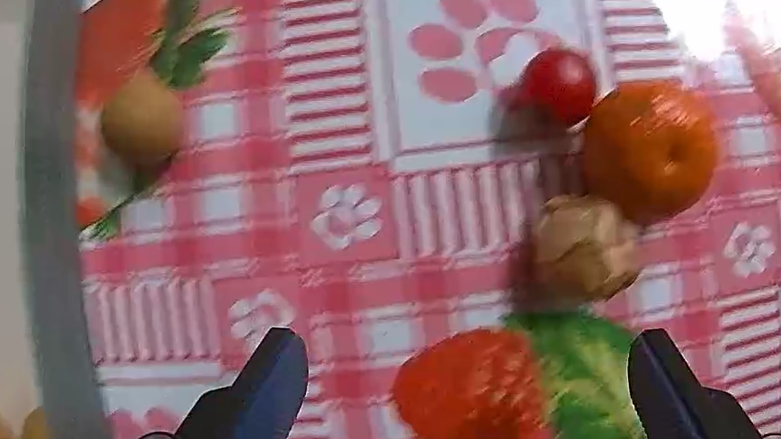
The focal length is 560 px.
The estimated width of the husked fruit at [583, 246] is 3.1 cm.
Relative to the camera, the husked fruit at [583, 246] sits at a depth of 14.3 cm.
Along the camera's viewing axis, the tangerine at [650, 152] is 13.8 cm out.
